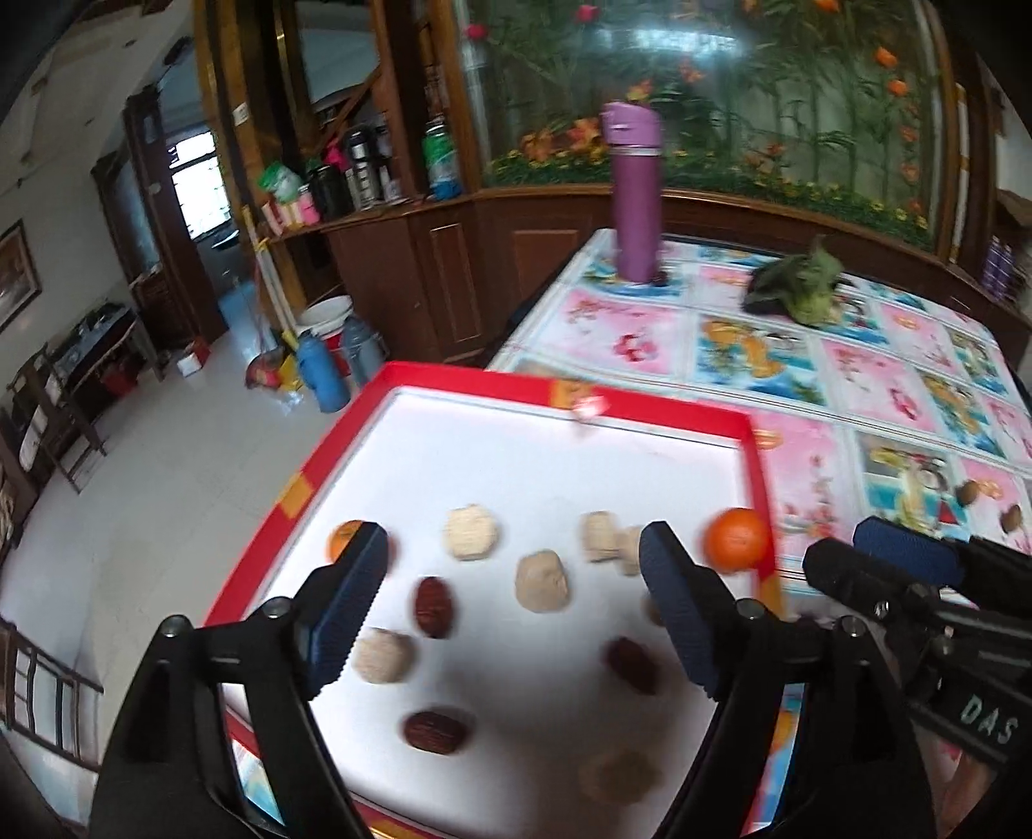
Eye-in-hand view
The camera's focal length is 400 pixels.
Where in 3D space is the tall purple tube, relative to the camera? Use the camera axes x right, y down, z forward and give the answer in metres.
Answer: (0.126, -0.310, 0.316)
